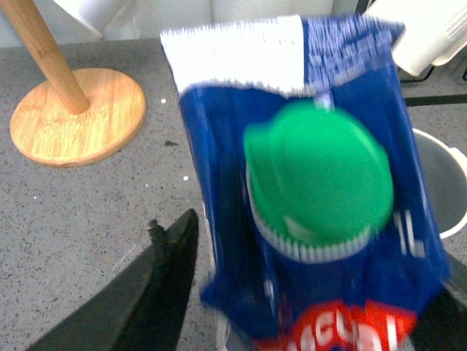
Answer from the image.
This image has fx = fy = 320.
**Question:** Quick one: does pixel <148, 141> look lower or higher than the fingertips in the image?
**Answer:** In the image, pixel <148, 141> appears higher than the fingertips.

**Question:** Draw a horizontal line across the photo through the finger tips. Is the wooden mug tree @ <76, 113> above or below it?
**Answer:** In the photo, the wooden mug tree @ <76, 113> is above the finger tips.

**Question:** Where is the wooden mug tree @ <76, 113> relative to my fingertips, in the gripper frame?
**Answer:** Measured from the fingertips in the gripper frame, the wooden mug tree @ <76, 113> lies 19.0 centimetres to the left, 5.0 centimetres down and 22.3 centimetres forward.

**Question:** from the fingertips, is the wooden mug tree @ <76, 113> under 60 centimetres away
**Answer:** Yes

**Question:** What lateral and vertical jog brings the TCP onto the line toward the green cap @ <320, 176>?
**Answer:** Move 0.3 centimetres to the right and 3.3 centimetres up.

